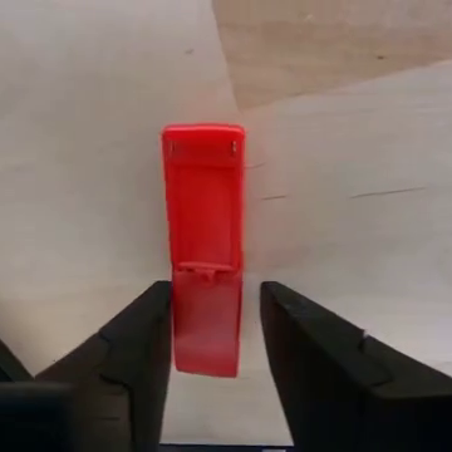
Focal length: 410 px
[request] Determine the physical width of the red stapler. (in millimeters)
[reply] 17 millimetres.
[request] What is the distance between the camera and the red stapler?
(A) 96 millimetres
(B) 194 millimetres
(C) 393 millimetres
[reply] A
